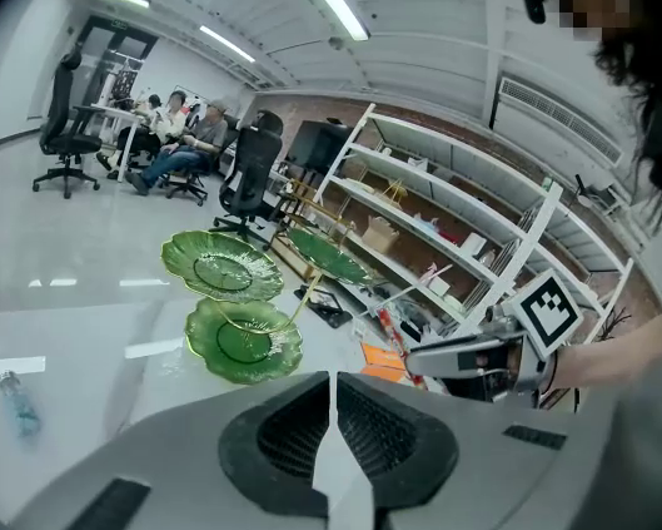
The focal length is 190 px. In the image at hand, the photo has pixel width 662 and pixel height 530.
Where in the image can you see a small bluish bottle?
(15, 401)

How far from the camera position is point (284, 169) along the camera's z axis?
9.503 feet

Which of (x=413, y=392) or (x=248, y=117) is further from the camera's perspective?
(x=248, y=117)

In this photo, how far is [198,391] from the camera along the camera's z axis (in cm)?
23.1

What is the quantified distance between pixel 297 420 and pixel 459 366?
0.166m

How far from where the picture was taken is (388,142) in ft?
7.284

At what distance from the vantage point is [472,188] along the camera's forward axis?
5.703ft

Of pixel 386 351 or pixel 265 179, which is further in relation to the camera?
pixel 265 179

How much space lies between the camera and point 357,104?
8.390 feet

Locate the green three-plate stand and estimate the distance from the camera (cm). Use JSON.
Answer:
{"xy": [243, 331], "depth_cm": 37.4}

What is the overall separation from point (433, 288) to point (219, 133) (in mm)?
2694

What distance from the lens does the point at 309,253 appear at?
0.925 ft

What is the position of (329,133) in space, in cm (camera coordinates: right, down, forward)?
(-2.0, -175.1, 225.8)

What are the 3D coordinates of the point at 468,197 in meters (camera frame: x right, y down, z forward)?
(1.103, -0.562, 1.292)

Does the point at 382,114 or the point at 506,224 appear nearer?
the point at 506,224

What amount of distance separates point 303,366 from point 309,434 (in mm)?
366

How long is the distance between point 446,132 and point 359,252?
6.333ft

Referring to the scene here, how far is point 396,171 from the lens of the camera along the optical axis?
1799 mm

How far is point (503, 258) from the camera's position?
4.995 feet
